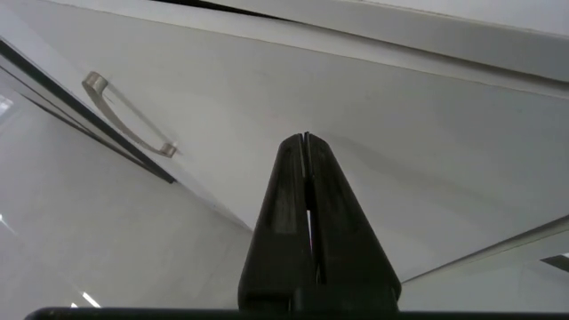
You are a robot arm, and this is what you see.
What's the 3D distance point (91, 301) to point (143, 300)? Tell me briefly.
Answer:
About 20.7 cm, straight-line.
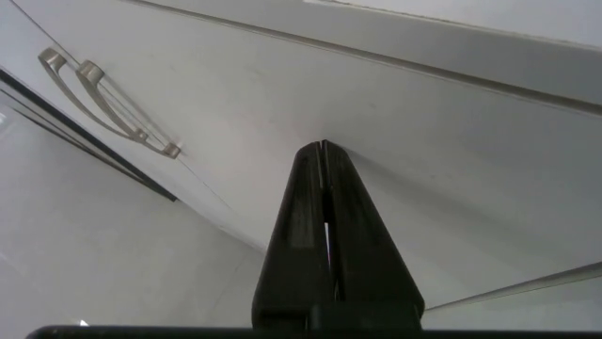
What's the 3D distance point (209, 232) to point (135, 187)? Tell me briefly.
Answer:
About 34.8 cm, straight-line.
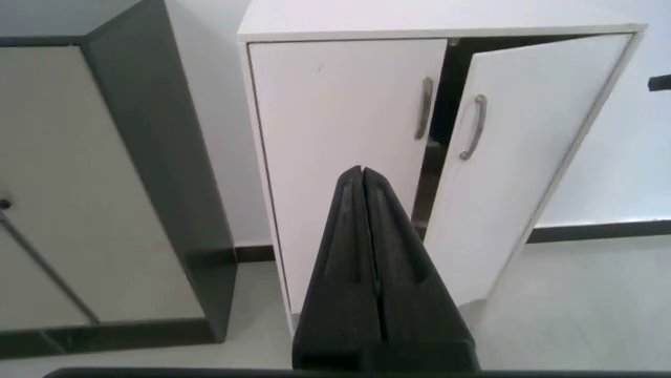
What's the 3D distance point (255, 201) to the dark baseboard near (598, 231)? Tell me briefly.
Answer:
About 111.9 cm, straight-line.
